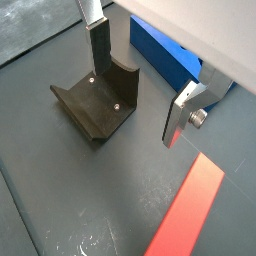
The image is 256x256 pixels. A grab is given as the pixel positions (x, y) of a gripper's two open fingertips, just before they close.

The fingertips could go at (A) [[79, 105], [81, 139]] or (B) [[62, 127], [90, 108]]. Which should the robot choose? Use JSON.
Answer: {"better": "B", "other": "slips"}

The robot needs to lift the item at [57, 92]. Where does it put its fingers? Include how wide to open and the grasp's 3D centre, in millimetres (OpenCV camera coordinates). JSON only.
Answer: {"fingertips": [[60, 127], [91, 106]], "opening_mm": 60, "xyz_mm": [-86, -15, 275]}

